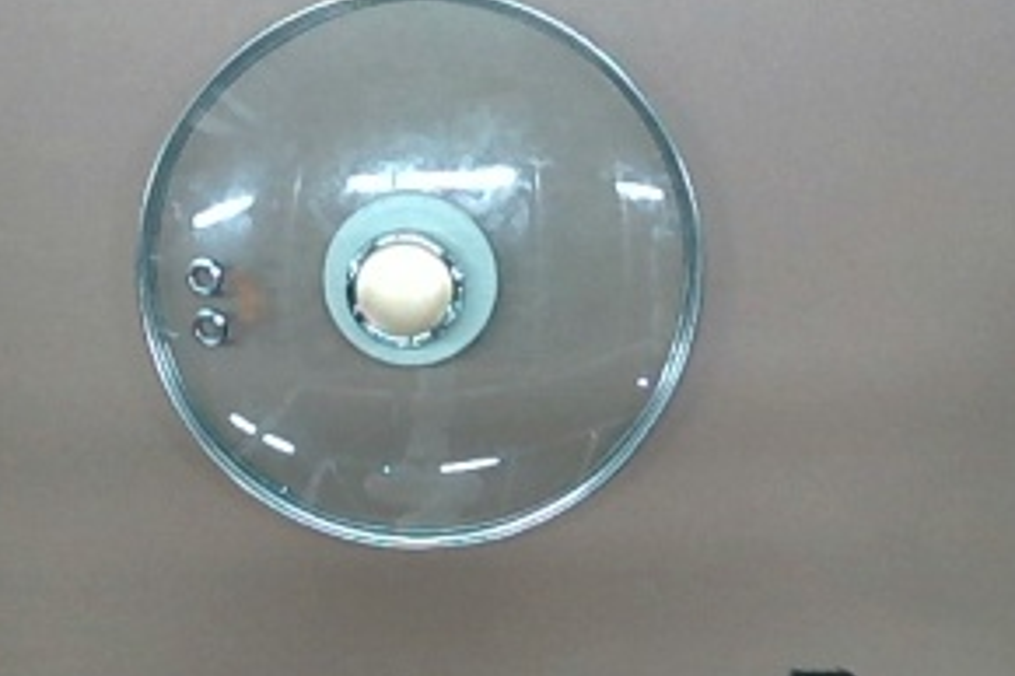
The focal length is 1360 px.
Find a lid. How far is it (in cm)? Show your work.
Location: (421, 218)
Edge pixels: (141, 266), (698, 266)
Size in pixels = 698 − 141 = 557 px
Physical size ≈ 23.8 cm
Depth = focal length × physical size ÷ size in pixels = 1360 × 23.8 ÷ 557 = 58.1 cm
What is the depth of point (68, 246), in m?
0.587
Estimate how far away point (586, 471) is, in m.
0.585
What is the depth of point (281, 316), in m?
0.585
